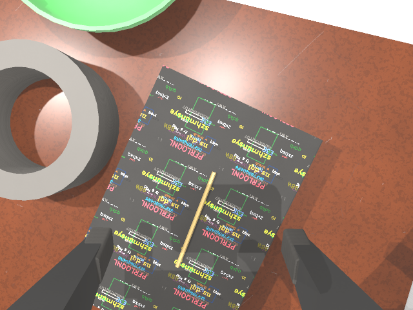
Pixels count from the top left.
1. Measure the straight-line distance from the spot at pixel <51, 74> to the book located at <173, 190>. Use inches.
4.7in
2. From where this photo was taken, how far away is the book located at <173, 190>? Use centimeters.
25.3cm
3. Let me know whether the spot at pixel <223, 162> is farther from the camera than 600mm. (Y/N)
N
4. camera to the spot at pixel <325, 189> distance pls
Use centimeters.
28.1cm
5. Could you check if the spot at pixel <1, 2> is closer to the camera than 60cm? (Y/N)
Y
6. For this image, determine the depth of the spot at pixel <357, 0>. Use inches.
10.8in
